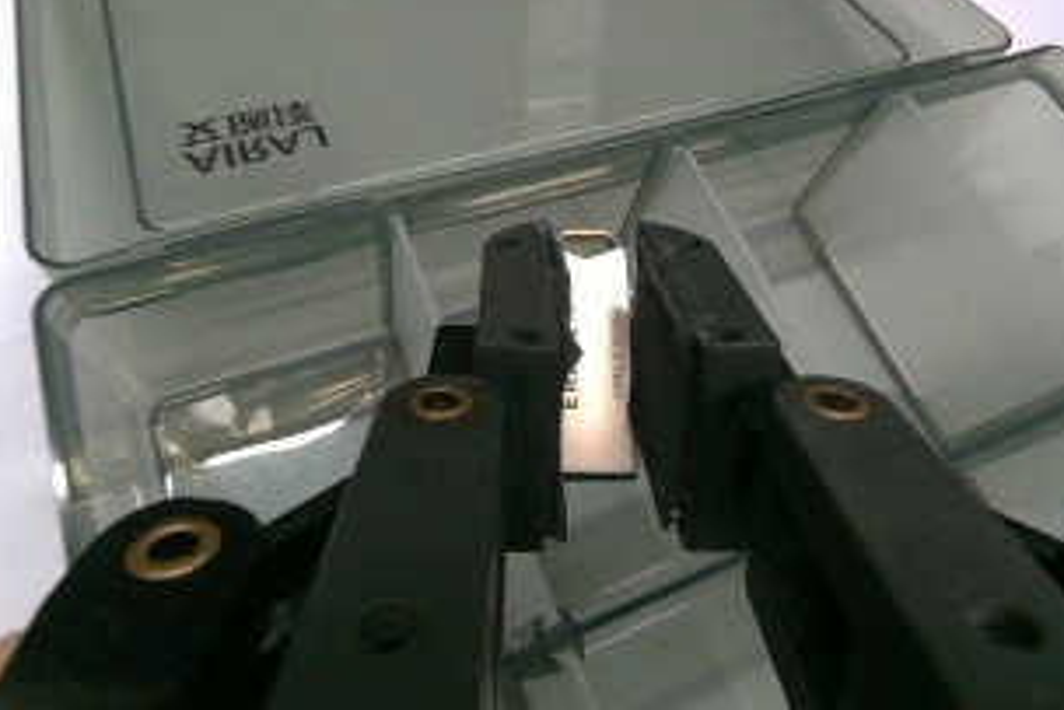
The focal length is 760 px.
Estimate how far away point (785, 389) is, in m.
0.075
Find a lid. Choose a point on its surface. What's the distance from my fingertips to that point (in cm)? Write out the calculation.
Where the fingertips would meet: at (609, 304), depth ≈ 11.2 cm
Lid: at (309, 43), depth ≈ 17.8 cm
Forward = object depth - fingertip depth = 17.8 - 11.2 = 6.6 cm
Right of the fingertips ≈ -6.4 cm
Down from the fingertips ≈ -6.0 cm
Total distance = √(forward² + right² + down²) = √(6.6² + (-6.4)² + (-6.0)²) = 11.0 cm
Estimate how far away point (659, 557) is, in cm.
13.5
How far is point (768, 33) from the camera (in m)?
0.204
